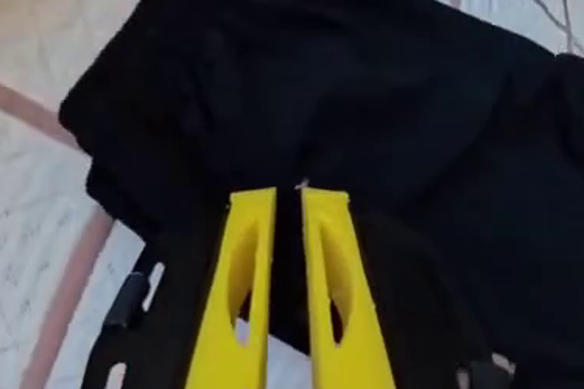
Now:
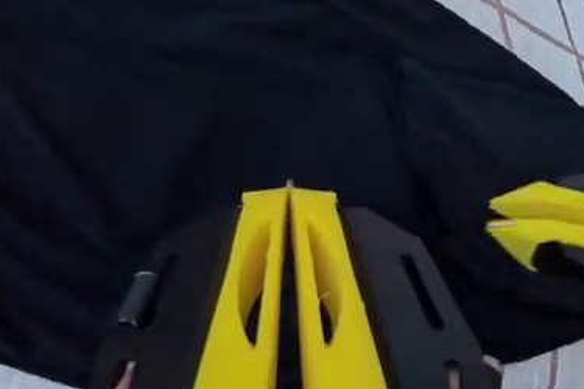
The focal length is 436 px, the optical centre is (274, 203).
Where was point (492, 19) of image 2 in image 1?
out of view
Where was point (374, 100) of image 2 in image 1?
[561, 164]
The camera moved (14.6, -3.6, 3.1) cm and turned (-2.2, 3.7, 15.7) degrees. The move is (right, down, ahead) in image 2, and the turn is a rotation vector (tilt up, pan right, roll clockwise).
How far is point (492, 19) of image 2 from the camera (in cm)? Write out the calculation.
Same point in image 1: out of view, so can't triangulate
Estimated depth ~ 47.6 cm
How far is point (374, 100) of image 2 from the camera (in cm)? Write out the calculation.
Same point in image 1: (561, 164)
Lens distortion: too large to triangulate
Estimated depth ~ 34.6 cm
